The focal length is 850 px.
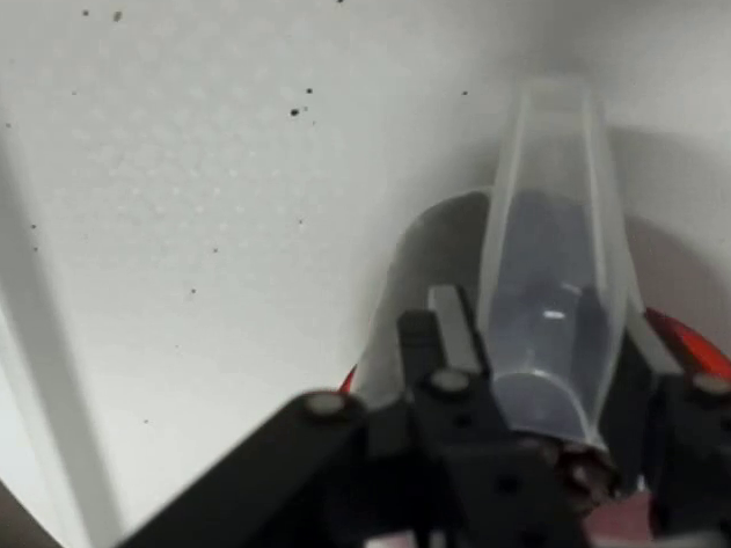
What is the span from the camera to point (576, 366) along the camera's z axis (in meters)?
0.162

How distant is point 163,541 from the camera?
9.4 cm

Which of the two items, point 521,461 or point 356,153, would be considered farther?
point 356,153

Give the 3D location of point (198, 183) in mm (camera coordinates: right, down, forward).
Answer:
(-67, -36, 339)

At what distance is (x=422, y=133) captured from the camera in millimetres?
316

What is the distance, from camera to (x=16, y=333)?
0.370m

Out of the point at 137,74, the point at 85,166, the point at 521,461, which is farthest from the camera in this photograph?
the point at 85,166

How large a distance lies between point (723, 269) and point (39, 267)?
0.287 metres

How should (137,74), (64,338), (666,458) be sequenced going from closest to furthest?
(666,458)
(137,74)
(64,338)

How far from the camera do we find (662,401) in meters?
0.127

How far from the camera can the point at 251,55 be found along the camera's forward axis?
0.306m

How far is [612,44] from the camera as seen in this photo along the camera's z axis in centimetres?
28.9

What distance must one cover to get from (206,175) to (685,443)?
9.97 inches

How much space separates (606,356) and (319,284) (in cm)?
22.1

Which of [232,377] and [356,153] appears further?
[232,377]

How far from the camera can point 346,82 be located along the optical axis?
0.307 metres

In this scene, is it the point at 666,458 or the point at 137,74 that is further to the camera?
the point at 137,74

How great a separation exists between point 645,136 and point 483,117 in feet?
0.194

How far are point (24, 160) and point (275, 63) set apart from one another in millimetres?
115

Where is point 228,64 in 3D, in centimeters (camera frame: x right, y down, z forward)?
(-5.0, -7.7, 30.8)

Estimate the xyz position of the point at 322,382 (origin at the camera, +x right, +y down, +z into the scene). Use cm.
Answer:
(-2.0, 5.0, 39.4)

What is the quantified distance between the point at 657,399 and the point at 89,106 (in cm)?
26.0

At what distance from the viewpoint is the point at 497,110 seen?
1.009 ft
